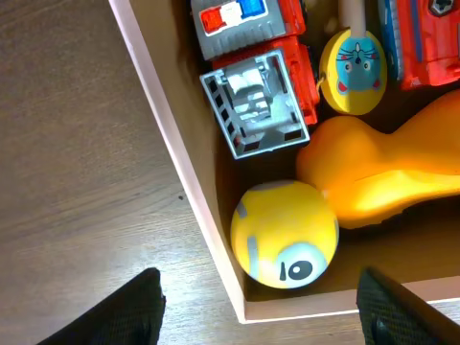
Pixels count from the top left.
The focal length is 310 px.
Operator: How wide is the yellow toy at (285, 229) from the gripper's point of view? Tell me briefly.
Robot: 58 millimetres or so.
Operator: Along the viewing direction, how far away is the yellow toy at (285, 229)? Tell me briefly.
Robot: Roughly 161 millimetres from the viewpoint.
